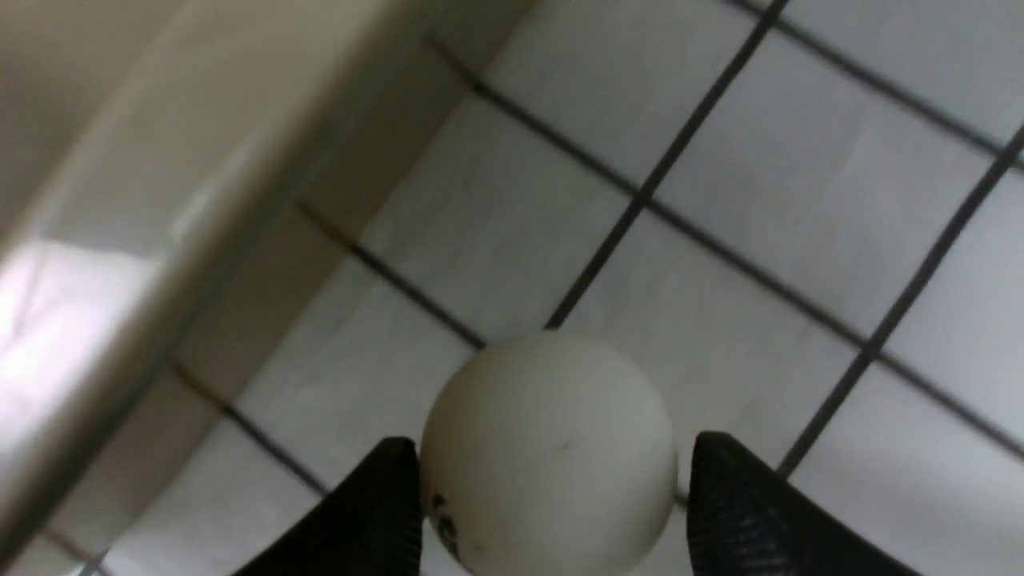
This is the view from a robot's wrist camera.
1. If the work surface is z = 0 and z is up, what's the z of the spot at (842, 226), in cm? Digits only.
0.0
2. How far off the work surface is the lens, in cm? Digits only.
13.6
